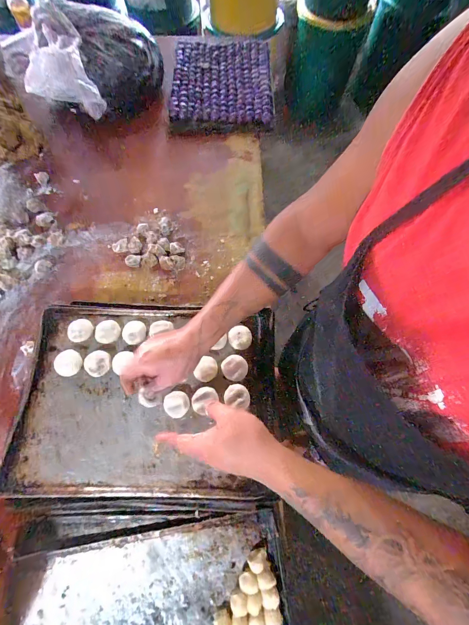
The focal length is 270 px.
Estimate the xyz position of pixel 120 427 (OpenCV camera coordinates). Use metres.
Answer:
(-0.195, 0.197, 0.470)

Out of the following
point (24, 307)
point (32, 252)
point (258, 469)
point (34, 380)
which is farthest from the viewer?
point (32, 252)

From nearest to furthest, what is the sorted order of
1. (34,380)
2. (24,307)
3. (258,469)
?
(258,469) < (34,380) < (24,307)

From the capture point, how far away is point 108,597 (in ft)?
1.476

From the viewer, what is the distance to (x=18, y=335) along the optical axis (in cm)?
59.9

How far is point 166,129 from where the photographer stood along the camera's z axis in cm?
86.1

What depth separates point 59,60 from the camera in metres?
0.667

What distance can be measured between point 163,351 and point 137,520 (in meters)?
0.315

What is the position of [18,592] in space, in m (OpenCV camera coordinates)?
(-0.353, 0.458, 0.448)

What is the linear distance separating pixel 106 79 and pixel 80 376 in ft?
2.601

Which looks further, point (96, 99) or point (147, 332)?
point (96, 99)

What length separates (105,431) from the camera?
0.468m

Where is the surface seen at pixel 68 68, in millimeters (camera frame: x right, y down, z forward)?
(-406, -594, 668)

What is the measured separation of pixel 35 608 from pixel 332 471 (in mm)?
538

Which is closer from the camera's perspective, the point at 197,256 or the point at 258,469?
the point at 258,469

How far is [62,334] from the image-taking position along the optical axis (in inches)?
21.36

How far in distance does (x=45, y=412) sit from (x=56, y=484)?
121mm

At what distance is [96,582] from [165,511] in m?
0.146

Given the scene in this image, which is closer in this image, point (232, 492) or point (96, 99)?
point (232, 492)

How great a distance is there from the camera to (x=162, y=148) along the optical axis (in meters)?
0.920

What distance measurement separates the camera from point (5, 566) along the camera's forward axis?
0.460 metres

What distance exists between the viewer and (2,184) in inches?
30.81

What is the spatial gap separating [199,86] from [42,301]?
2.661 ft
